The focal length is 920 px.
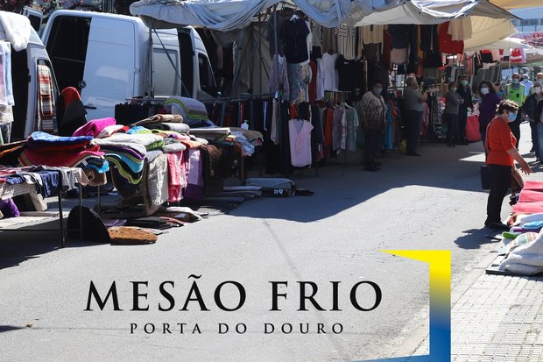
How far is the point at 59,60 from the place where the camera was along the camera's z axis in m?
17.1

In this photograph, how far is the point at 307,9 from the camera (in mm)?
15539

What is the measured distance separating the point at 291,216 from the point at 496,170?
2.75m

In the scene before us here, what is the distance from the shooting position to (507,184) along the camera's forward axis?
11.8m

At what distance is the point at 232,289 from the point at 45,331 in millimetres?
1867

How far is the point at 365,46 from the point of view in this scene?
65.7 feet

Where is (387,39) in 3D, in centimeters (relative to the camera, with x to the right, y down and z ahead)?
(262, -318, 2069)

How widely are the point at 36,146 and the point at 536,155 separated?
12773 millimetres

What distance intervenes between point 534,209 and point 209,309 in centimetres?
666

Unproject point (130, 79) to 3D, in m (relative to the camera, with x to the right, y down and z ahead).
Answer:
(-2.61, -1.87, 16.86)

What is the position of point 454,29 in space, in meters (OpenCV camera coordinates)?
(4.52, -3.75, 22.71)

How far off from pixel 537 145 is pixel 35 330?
14.5 metres

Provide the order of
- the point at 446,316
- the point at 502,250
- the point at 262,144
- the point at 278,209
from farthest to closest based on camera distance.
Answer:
the point at 262,144
the point at 278,209
the point at 502,250
the point at 446,316

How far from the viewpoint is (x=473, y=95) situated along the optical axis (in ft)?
109

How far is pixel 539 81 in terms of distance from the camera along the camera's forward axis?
70.7 feet

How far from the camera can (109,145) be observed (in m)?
10.8

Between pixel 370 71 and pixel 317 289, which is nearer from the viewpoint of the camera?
pixel 317 289

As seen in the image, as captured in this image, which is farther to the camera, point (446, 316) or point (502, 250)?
point (502, 250)

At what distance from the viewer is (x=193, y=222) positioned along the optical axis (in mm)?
11890

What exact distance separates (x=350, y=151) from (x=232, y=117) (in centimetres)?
339

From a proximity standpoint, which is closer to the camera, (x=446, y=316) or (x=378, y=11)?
(x=446, y=316)

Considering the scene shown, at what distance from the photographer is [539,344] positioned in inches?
259

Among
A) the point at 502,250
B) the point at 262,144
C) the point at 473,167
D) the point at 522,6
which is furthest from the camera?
the point at 522,6
